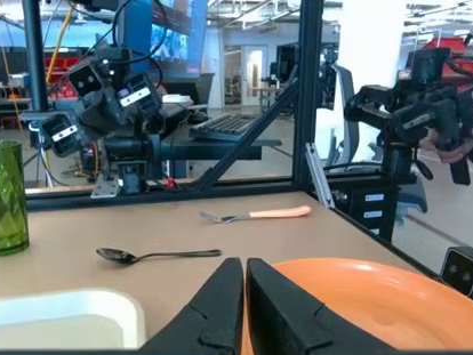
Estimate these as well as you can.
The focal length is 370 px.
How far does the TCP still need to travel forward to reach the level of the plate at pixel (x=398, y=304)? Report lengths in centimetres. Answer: Around 24.3 centimetres to go.
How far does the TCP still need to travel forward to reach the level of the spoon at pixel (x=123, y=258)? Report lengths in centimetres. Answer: Around 35.6 centimetres to go.
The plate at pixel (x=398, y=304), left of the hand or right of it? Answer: From what I can see, right.
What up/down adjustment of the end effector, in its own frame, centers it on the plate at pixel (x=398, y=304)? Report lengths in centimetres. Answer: The gripper should go 17.6 centimetres down.
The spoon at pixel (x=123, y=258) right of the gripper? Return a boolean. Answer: false
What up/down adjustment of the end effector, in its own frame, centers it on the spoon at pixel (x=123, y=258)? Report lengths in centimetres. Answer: The gripper should go 18.0 centimetres down.
